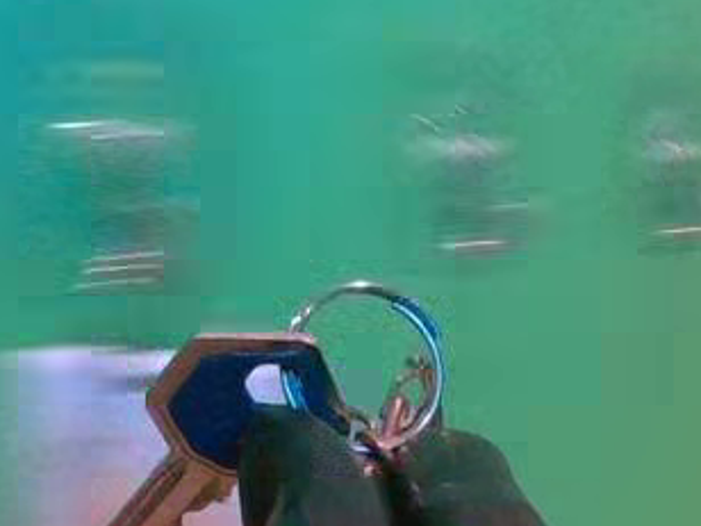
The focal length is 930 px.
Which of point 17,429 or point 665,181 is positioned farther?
point 665,181

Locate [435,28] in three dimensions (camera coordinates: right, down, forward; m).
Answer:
(0.019, -0.053, 0.223)

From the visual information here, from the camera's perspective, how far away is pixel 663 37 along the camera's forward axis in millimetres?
278

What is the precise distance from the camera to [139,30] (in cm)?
17.6

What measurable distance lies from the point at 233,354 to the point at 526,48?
16.3 cm

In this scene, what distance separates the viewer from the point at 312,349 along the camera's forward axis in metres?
0.105

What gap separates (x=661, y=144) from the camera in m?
0.278

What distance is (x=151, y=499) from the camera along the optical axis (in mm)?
119

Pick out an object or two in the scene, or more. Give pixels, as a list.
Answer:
- small key ring (367,360)

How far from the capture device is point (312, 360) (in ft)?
0.347

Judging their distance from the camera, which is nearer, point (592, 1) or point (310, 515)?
point (310, 515)

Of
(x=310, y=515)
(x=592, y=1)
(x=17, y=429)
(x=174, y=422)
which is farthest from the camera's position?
(x=592, y=1)

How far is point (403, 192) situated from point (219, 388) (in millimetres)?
117

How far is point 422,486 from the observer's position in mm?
83

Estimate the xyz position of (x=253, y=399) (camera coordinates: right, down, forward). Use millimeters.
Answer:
(-11, 16, 105)

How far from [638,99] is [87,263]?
0.562ft

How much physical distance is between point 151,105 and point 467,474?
0.114 meters

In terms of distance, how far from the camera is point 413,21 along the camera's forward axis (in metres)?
0.219
